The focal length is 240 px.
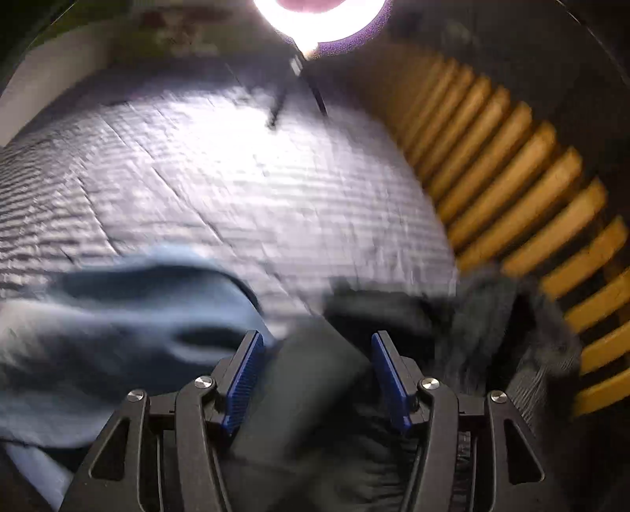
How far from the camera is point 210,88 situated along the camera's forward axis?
0.472 metres

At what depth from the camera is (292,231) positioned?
0.972ft

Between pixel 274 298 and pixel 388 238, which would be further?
pixel 388 238

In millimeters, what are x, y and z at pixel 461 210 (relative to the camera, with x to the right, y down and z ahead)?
(247, -104, 344)

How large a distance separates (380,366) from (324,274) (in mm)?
187

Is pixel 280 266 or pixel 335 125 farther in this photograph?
pixel 335 125

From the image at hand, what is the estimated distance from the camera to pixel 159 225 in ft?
0.810

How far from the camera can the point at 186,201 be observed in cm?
27.5

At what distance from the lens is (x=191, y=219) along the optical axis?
264mm

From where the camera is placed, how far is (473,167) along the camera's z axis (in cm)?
31.2

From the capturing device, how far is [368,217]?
348mm

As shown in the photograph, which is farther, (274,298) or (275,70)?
(275,70)

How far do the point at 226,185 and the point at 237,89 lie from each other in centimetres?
42.9

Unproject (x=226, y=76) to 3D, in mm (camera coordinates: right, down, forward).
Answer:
(-281, -626, 547)

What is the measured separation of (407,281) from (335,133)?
36.0 cm

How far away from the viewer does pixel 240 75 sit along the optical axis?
570mm

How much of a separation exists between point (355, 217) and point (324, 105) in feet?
1.375
